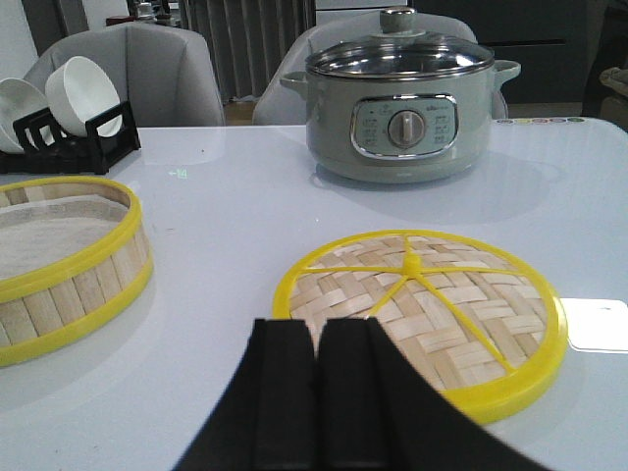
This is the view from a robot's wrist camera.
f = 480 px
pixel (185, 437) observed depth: 300 mm.
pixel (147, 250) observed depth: 463 mm.
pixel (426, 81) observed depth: 529 mm.
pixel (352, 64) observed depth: 649 mm.
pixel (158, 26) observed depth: 1006 mm.
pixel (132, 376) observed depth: 348 mm.
